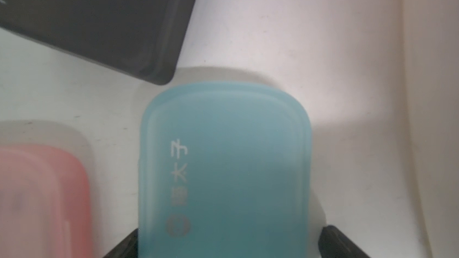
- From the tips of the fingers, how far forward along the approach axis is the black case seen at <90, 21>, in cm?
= 1.1
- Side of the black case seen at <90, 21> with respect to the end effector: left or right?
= left
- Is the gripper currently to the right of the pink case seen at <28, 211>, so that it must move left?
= Yes
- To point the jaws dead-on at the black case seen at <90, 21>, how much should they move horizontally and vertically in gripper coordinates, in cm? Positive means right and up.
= (-5.1, 9.1)
